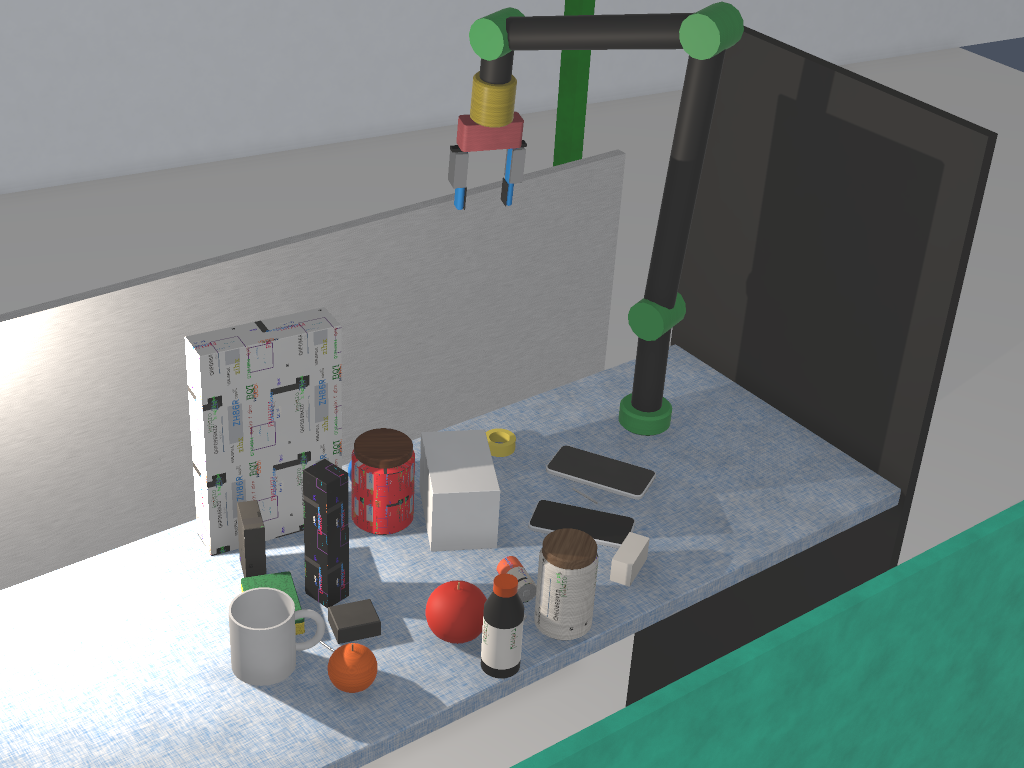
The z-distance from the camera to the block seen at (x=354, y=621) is 1.99 m.
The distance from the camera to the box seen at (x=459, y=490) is 2.12 m.
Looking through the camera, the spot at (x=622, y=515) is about 2.26 m away.
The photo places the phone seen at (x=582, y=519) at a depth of 2.23 m.
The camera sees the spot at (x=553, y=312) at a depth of 2.75 m.
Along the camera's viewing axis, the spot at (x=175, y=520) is 2.43 m out.
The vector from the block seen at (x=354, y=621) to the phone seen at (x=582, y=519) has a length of 0.40 m.
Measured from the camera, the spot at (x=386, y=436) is 2.17 m away.
